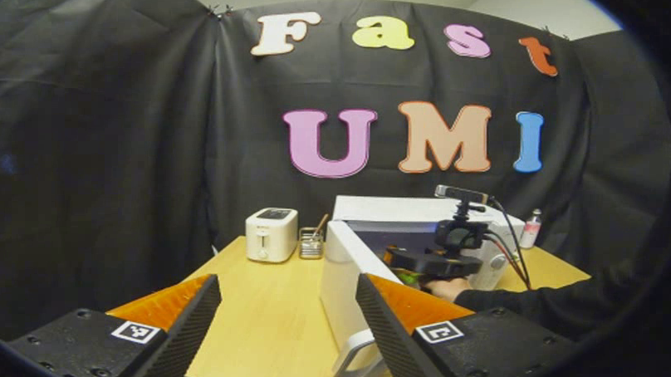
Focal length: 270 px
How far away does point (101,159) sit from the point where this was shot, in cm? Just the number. 47.3
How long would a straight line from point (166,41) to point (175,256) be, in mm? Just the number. 831
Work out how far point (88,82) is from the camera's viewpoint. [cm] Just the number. 38.3
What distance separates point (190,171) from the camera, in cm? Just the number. 80.5
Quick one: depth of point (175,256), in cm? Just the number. 75.6
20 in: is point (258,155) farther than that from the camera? yes
